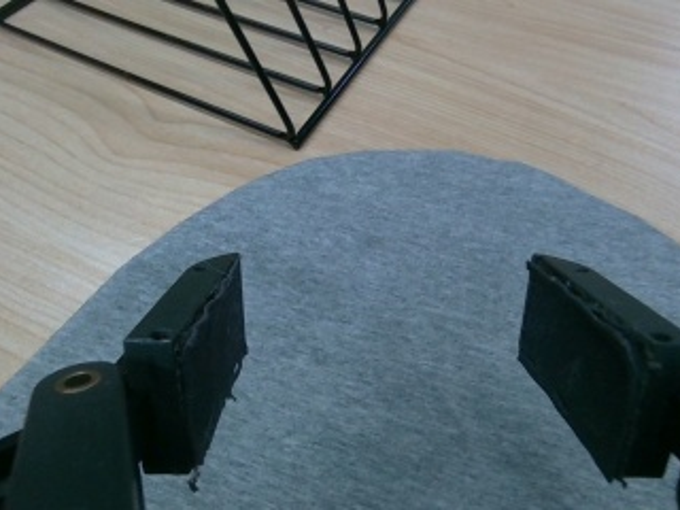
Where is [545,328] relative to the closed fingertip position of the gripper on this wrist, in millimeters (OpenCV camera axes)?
(31, 8, -21)

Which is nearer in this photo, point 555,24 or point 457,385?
point 457,385

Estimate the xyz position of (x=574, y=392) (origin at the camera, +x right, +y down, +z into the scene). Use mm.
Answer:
(42, 25, 82)

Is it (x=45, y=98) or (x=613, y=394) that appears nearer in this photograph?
(x=613, y=394)

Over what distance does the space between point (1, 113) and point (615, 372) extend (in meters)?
0.26

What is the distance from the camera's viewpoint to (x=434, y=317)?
0.16 metres

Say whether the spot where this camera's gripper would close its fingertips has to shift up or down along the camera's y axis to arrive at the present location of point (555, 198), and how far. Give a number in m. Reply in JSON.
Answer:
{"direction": "up", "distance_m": 0.028}

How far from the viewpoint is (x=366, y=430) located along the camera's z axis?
138mm

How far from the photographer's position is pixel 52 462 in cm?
5.1

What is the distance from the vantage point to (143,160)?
7.73 inches

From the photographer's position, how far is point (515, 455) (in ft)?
0.44

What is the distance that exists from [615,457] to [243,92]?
20.3 cm

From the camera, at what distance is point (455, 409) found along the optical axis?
0.14m

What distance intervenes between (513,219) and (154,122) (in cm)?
16.0

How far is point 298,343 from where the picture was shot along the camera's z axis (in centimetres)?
15.2

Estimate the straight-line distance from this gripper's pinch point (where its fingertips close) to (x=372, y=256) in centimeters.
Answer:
5.5

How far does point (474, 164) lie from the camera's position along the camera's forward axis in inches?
7.38

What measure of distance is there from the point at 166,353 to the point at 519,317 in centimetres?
12.4

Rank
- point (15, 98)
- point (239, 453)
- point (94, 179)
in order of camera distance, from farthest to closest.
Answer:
1. point (15, 98)
2. point (94, 179)
3. point (239, 453)

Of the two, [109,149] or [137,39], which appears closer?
[109,149]

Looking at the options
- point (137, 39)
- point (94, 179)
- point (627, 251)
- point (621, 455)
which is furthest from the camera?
point (137, 39)

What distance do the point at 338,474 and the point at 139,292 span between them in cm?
8.8

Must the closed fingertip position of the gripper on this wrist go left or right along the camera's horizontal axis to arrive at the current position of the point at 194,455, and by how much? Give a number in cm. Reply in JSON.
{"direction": "left", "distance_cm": 3.2}

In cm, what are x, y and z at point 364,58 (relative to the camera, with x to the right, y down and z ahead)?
(1.2, -9.8, 22.9)

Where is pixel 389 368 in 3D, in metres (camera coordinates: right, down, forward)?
(0.016, 0.036, 0.147)

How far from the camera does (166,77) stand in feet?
0.74

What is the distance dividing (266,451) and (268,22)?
0.21 m
